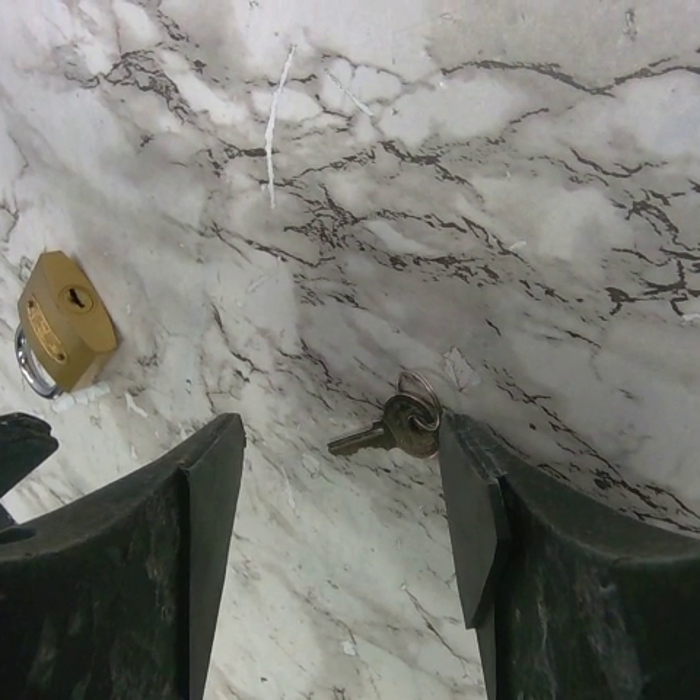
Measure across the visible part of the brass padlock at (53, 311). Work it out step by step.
Actual size ≈ 5.2 cm
Edges: (36, 265), (81, 387)
Apparent size = sqrt((81 - 36)^2 + (387 - 265)^2) = 130 px
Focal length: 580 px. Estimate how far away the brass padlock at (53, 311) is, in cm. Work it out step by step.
Distance = focal length * actual size / apparent size = 580 * 5.2 / 130 = 23.2 cm
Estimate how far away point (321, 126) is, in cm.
14.9
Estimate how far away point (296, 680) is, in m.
0.233
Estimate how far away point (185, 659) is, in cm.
9.8
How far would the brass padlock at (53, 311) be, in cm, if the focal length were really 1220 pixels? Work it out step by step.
Distance = focal length * actual size / apparent size = 1220 * 5.2 / 130 = 48.8 cm
